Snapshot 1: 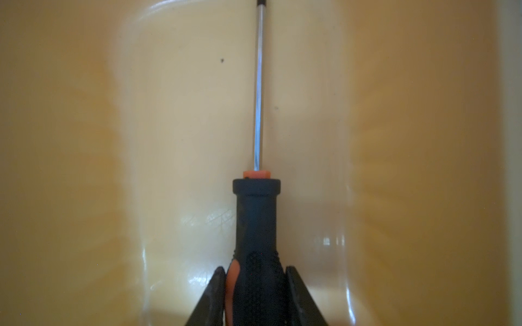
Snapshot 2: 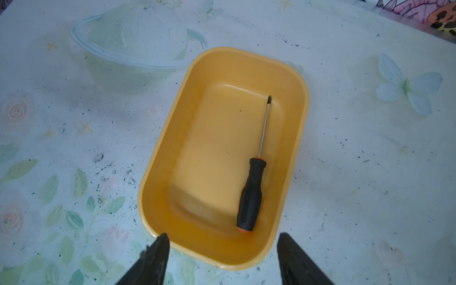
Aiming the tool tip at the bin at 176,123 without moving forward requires 6.2 cm left and 1.9 cm up.
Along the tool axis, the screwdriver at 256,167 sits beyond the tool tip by 13.2 cm.
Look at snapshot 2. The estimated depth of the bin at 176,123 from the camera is 21.5 cm.
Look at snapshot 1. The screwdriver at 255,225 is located 2.6 cm from the end effector's fingertips.
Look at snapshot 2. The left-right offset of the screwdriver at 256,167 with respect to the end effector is 4.9 cm right.
